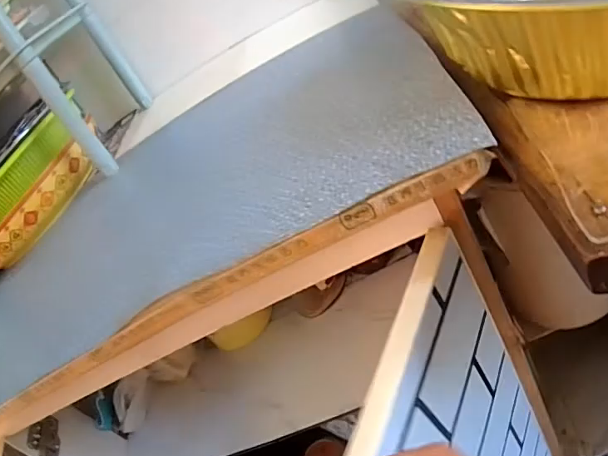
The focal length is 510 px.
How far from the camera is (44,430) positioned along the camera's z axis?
63.8 centimetres

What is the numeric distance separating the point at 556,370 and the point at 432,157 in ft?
2.60

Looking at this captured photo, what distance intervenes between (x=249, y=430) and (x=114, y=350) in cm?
38.1

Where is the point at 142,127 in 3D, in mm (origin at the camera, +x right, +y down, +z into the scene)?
(-260, -162, 777)

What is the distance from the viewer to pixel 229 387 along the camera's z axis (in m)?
0.77

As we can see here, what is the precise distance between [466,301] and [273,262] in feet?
0.55

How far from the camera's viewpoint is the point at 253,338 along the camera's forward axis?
798 mm

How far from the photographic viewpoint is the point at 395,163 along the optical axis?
326 mm

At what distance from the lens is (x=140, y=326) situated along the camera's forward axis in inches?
14.48

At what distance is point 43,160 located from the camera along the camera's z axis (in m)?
0.66

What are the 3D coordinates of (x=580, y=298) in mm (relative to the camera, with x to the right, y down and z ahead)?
(341, 82, 563)

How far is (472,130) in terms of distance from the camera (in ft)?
1.02

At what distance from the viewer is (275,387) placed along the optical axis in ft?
2.38

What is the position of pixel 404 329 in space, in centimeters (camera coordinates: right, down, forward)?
(6.6, 6.7, 33.1)

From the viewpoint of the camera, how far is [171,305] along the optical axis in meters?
0.36
